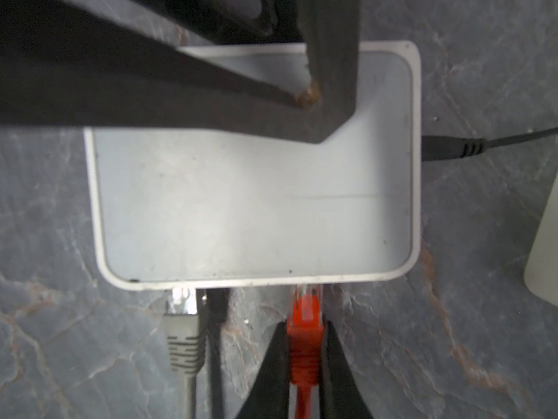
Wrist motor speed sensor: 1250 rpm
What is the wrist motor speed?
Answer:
1250 rpm
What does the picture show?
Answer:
A dark gripper is over a pale rectangular box with grey, red and black cables at its edges, on a grey marbled surface.
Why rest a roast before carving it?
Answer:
Resting lets the juices settle so the meat stays moist when it's cut.
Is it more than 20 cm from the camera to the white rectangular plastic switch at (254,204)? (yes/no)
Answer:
No
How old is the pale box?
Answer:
Can't tell from the photo
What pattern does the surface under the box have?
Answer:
Grey marble-like veining with some brownish streaks
